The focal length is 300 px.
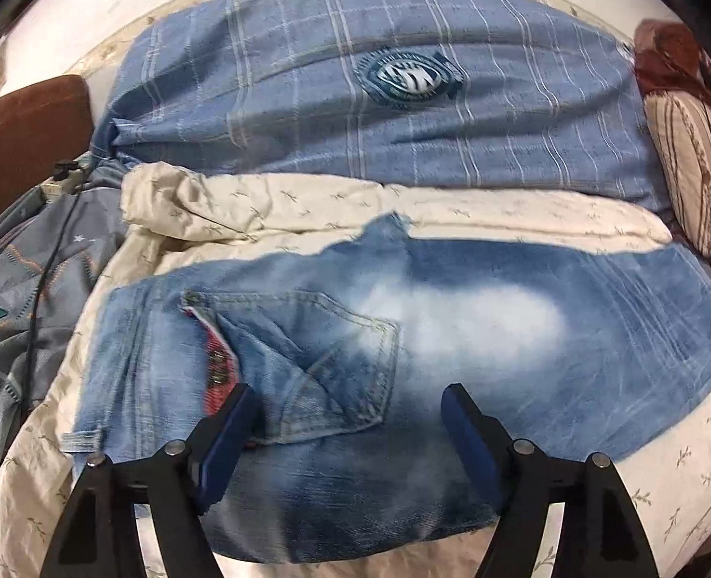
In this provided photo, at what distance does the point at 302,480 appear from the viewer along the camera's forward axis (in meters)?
0.096

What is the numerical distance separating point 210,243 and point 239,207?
0.061 m

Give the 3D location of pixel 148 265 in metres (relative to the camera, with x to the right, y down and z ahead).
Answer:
(-0.233, -0.030, 0.274)

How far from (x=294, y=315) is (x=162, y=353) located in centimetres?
8.5

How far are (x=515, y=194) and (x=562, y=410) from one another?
0.326m

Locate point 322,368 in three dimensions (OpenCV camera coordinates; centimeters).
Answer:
(-1.8, 4.2, 15.3)

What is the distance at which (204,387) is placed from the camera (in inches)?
4.78

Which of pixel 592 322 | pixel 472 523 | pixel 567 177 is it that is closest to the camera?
pixel 472 523

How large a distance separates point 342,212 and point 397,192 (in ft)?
0.276

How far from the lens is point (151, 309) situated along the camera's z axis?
16.4 cm

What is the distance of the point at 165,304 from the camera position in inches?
6.57

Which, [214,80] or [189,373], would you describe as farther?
[214,80]

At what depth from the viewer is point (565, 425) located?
124 mm

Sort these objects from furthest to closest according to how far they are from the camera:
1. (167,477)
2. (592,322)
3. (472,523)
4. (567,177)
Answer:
(567,177)
(592,322)
(472,523)
(167,477)

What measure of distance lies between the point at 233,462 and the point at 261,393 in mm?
50

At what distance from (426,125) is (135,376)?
426 millimetres

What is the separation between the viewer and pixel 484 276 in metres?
0.222

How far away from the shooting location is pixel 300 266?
22.1 cm

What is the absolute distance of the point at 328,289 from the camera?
210 millimetres

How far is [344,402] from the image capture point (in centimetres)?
13.7

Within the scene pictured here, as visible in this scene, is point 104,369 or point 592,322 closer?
point 104,369

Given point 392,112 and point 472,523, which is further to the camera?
point 392,112

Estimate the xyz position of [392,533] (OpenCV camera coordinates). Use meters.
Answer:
(0.015, 0.091, 0.082)
